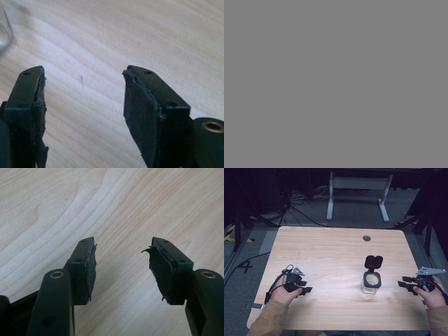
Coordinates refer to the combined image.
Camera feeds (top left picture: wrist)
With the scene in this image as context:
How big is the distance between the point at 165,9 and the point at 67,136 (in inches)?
5.46

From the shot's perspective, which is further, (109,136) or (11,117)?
(109,136)

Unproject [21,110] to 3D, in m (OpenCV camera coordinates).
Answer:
(-0.026, 0.008, 0.068)

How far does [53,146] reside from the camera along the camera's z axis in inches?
6.50

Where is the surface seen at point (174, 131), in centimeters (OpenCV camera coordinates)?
(1.7, 1.4, 7.7)

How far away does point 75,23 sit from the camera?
0.213 metres

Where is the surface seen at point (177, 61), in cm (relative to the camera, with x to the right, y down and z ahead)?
(4.9, -1.8, 20.3)

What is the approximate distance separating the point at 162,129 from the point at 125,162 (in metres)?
0.097

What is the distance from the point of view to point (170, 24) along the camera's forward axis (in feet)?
0.719

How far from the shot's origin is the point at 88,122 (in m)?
0.175

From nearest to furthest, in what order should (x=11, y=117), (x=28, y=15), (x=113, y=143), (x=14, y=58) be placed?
1. (x=11, y=117)
2. (x=113, y=143)
3. (x=14, y=58)
4. (x=28, y=15)

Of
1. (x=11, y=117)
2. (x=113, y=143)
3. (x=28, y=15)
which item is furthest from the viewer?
(x=28, y=15)

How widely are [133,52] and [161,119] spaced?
0.134 meters

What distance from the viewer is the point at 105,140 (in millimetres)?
171

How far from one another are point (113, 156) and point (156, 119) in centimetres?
9.8

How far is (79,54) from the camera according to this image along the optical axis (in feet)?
0.654

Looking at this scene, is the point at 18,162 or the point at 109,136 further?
the point at 109,136

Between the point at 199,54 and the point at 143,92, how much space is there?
13.6 centimetres

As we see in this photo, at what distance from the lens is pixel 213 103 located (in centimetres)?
18.9

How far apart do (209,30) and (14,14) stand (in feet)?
0.553

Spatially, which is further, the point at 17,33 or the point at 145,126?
the point at 17,33

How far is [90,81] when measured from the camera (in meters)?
0.189

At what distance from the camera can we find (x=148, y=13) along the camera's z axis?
223 millimetres
